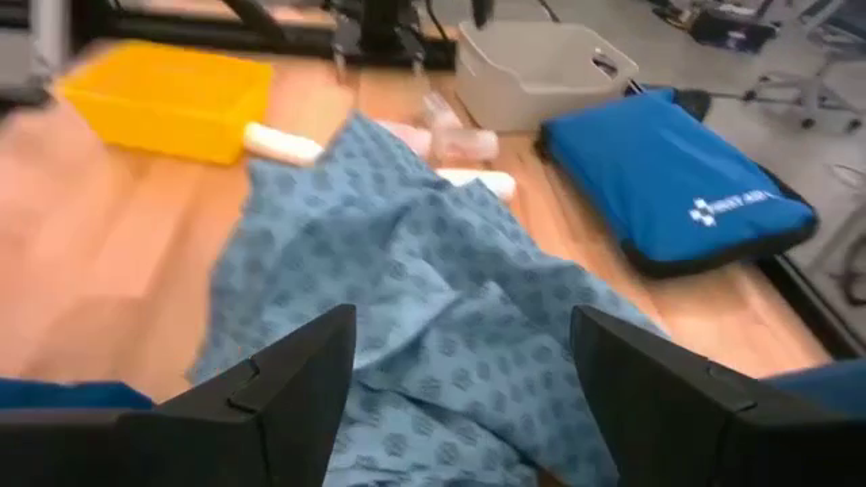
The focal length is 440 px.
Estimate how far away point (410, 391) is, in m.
0.19
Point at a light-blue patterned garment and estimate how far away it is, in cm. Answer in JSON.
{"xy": [361, 234], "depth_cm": 22.3}
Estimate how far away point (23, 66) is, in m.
0.49
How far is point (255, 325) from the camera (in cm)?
21.6
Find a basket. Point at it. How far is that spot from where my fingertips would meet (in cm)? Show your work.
Where the fingertips would meet: pixel (471, 324), depth: about 10.9 cm
Basket: pixel (543, 69), depth: about 61.1 cm
Forward = object depth - fingertip depth = 61.1 - 10.9 = 50.2 cm
Right of the fingertips: about 14.9 cm
Down from the fingertips: about -27.1 cm
Distance = sqrt(forward^2 + right^2 + down^2) = sqrt(50.2^2 + 14.9^2 + (-27.1)^2) = 59.0 cm
